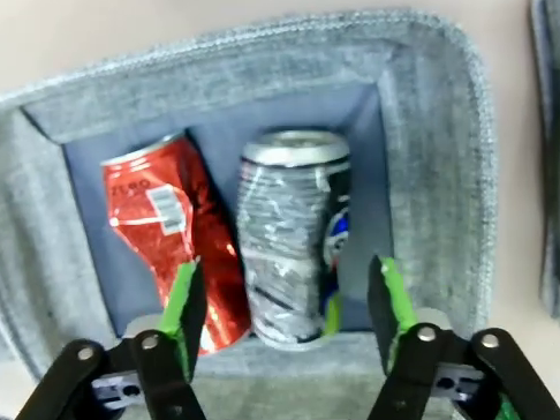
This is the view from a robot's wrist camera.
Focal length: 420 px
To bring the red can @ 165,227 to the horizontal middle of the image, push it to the right.
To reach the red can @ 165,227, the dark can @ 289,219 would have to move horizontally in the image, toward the left.
